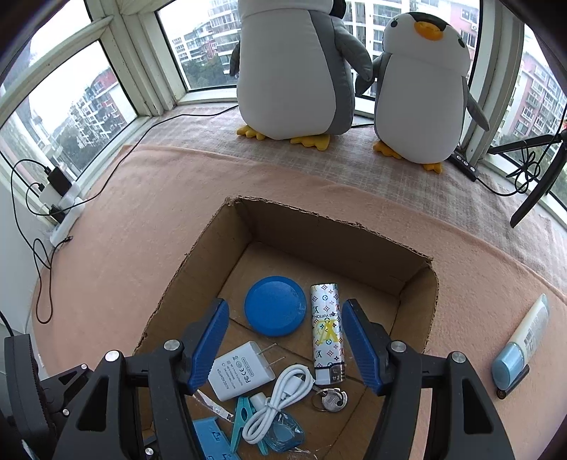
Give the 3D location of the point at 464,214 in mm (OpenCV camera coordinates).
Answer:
(223, -39, 202)

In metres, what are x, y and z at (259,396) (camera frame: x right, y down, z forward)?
(-0.019, 0.115, 0.137)

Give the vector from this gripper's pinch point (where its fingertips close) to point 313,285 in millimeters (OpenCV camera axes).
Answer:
(22, -5, 45)

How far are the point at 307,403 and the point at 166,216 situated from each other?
0.870 feet

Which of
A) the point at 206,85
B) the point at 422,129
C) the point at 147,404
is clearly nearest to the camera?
the point at 147,404

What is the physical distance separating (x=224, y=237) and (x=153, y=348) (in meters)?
0.108

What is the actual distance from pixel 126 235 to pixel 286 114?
0.913 ft

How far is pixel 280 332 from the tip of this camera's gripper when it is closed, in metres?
0.039

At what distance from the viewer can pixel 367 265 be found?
0.159m

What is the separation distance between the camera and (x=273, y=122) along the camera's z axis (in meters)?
0.264

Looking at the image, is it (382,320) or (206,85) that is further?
(206,85)

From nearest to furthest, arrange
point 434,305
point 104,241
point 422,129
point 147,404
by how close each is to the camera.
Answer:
point 434,305, point 147,404, point 422,129, point 104,241

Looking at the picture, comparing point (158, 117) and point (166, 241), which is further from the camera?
point (158, 117)

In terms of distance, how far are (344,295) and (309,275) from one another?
36mm

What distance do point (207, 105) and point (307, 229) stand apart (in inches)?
17.30

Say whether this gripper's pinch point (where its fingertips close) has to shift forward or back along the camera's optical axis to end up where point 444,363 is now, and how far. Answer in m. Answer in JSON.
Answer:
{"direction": "back", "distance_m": 0.068}

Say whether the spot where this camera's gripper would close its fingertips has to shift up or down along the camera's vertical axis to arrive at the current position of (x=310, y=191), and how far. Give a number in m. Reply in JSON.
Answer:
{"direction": "up", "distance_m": 0.097}

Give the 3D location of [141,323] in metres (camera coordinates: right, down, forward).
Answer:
(-0.157, 0.085, 0.192)

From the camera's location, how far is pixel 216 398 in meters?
0.148

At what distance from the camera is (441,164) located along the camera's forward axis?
0.799 ft

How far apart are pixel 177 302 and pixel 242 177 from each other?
17.8cm

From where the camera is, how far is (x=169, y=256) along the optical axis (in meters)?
0.226

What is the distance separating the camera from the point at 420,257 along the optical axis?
0.121 meters

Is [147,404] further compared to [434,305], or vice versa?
[147,404]

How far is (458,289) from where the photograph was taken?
0.537ft

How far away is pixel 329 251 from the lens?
0.554 feet

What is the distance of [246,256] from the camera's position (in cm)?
20.5
